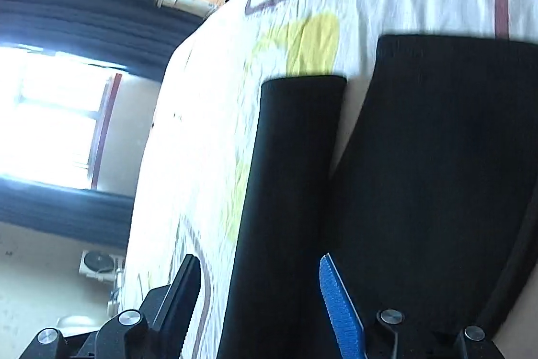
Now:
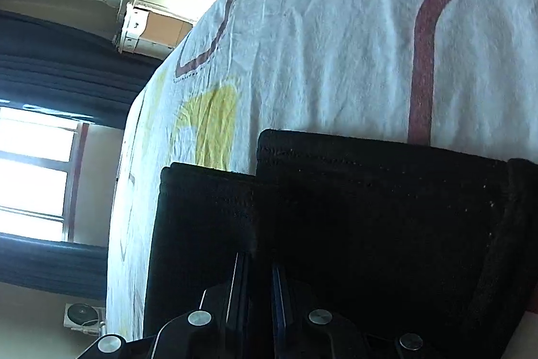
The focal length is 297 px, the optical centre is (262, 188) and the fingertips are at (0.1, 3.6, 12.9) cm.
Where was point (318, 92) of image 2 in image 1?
[424, 12]
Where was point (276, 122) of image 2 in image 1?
[387, 32]
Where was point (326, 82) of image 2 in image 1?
[431, 5]
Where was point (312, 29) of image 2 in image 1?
out of view
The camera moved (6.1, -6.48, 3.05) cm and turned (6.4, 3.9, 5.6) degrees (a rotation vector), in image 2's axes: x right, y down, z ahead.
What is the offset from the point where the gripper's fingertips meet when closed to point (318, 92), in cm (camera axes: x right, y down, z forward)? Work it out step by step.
In image 1: (424, 12)
Lens distortion: too large to triangulate
Depth by eye: about 14.5 cm
Right of the camera: about 2.9 cm
Down from the camera: about -4.9 cm
From the fingertips = (right, down, depth) - fingertips = (2.9, -4.9, 14.5) - (0.1, 3.6, 12.9) = (2.8, -8.5, 1.6) cm
Would the fingertips close on that exact spot? no
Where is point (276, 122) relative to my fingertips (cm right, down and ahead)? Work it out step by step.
In image 1: (387, 32)
Lens distortion: too large to triangulate
Depth by eye: about 17.6 cm
Right of the camera = (x - centre x) * depth / focal length = (276 - 262) * 17.6 / 297 = 0.8 cm
Down from the camera = (y - centre y) * depth / focal length = (122 - 188) * 17.6 / 297 = -3.9 cm
From the fingertips = (right, down, depth) - fingertips = (0.8, -3.9, 17.6) - (0.1, 3.6, 12.9) = (0.7, -7.5, 4.7) cm
Would the fingertips close on that exact spot? no
